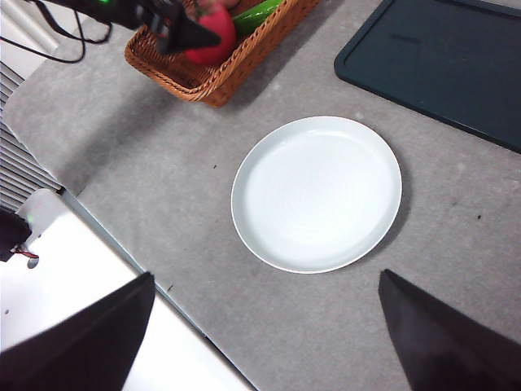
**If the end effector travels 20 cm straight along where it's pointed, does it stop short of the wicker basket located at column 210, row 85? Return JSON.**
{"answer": true}

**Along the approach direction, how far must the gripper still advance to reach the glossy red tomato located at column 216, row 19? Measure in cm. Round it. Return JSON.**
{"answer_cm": 41}

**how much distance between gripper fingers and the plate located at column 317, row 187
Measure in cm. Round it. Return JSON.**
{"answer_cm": 29}

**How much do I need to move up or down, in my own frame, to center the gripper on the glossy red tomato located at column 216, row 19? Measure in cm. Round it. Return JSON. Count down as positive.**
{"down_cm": -11}

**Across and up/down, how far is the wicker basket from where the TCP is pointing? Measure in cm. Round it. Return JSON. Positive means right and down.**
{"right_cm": -7, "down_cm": -3}

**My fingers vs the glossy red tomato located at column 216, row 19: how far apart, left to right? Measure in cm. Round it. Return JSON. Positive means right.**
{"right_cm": -6}

